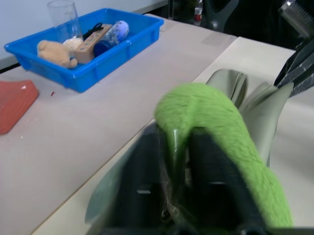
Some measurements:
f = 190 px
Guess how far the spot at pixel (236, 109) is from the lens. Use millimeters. 93 mm
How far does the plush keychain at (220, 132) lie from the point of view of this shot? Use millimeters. 88 mm
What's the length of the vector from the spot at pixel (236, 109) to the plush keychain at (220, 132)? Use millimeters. 15 mm
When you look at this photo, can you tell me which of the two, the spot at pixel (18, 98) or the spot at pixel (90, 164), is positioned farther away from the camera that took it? the spot at pixel (18, 98)
